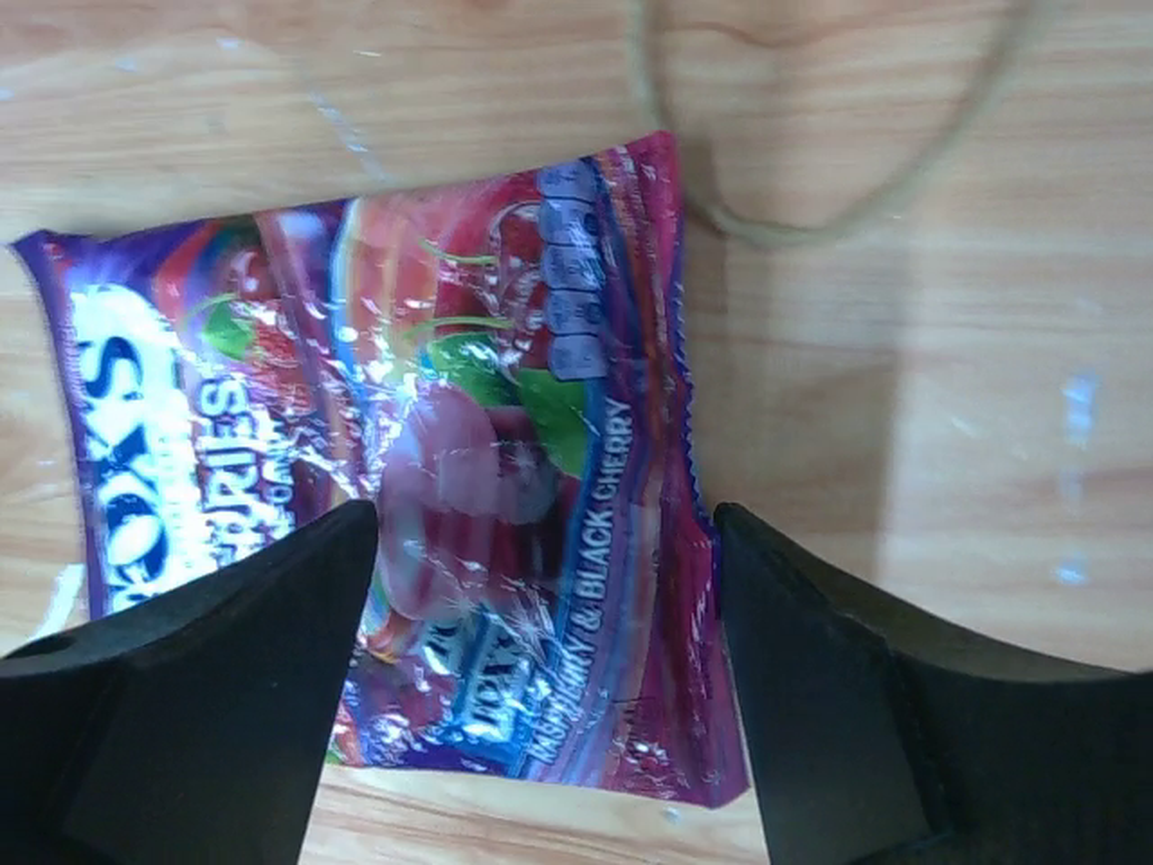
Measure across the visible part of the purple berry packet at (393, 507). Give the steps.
Actual span ~ 11.9 cm
Endpoints: (345, 201), (435, 769)
Span in the image = sqrt((435 - 345)**2 + (769 - 201)**2) = 575 px
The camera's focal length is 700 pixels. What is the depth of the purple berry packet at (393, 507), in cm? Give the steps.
Depth = focal length * actual span / span in the image = 700 * 11.9 / 575 = 14.5 cm
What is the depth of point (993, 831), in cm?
5.7
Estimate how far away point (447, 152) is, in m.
0.152
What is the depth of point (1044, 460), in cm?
13.4
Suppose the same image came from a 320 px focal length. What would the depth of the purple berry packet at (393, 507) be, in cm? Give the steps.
Depth = focal length * actual span / span in the image = 320 * 11.9 / 575 = 6.6 cm
